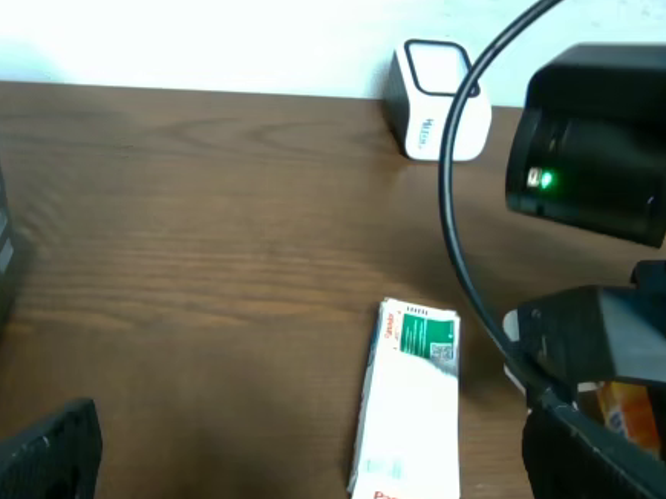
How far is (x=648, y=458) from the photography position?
70mm

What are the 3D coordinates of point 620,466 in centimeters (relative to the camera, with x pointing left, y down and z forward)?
(-3.9, 2.9, 6.8)

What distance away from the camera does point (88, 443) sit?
3.54 inches

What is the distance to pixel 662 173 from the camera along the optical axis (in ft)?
0.571

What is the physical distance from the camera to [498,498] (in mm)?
271

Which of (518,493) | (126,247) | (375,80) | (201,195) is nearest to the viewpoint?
(518,493)

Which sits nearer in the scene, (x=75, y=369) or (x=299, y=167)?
(x=75, y=369)

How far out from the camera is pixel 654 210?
17.9 cm

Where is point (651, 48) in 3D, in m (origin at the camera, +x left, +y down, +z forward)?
(-0.117, -0.074, 0.185)

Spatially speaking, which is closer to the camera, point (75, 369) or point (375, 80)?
point (75, 369)

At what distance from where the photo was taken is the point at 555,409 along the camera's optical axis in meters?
0.087

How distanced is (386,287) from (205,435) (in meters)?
0.171

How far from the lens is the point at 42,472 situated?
0.245ft

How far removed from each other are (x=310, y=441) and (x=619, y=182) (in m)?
0.200

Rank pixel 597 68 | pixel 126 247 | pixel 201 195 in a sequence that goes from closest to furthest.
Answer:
1. pixel 597 68
2. pixel 126 247
3. pixel 201 195

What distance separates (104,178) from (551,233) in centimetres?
40.4

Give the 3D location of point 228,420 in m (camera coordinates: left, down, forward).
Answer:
(0.059, 0.097, 0.280)

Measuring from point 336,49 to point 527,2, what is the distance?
0.732ft

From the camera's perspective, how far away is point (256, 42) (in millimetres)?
551

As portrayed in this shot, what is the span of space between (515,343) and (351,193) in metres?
0.242

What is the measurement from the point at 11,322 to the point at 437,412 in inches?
10.45

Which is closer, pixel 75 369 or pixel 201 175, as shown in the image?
pixel 75 369

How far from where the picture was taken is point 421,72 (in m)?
0.509
